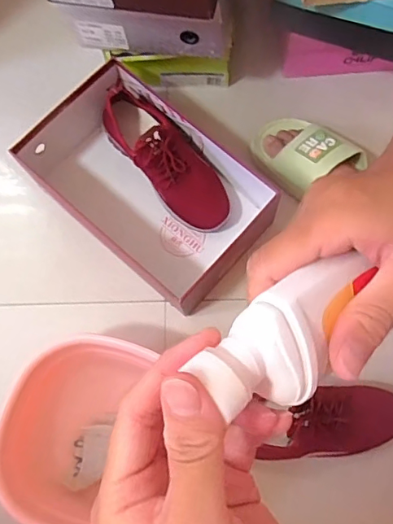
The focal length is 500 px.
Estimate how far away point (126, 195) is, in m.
0.69
